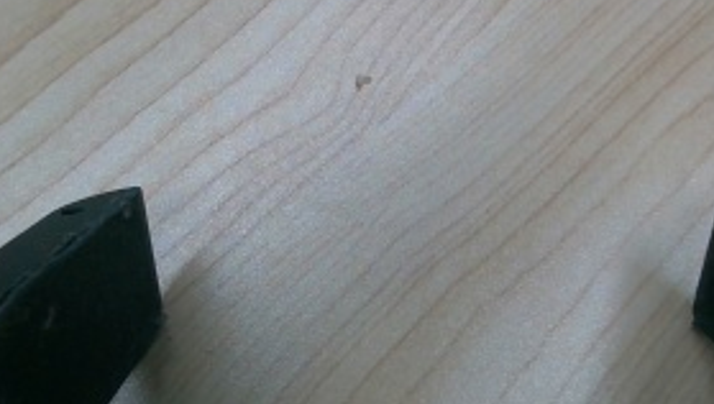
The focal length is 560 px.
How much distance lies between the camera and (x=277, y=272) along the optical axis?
0.346 ft

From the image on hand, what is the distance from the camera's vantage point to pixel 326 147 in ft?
0.382

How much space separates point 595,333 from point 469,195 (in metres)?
0.035

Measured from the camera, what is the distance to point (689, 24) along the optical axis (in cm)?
12.6

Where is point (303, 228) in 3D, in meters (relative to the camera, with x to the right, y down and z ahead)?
(-0.010, 0.005, 0.109)

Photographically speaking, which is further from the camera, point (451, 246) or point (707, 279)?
point (451, 246)

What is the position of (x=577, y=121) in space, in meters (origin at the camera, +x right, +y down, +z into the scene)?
(0.047, -0.017, 0.116)

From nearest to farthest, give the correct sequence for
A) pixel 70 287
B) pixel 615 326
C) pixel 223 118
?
pixel 70 287 → pixel 615 326 → pixel 223 118

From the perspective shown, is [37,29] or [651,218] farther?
[37,29]

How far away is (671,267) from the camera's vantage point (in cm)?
10.2

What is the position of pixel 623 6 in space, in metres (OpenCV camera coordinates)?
(0.063, -0.046, 0.129)

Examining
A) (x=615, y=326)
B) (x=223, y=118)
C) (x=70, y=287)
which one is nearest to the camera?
(x=70, y=287)

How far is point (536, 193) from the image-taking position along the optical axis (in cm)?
11.0

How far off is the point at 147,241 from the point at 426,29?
0.257 ft

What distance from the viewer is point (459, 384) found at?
9.5cm

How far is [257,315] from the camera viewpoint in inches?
4.02

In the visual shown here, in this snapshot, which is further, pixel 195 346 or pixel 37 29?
pixel 37 29

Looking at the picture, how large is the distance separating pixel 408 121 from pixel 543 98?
0.030 metres

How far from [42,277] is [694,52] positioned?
0.133m

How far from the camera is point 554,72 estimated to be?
0.122 m

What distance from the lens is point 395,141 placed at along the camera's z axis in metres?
0.116

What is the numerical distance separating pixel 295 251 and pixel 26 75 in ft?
0.245
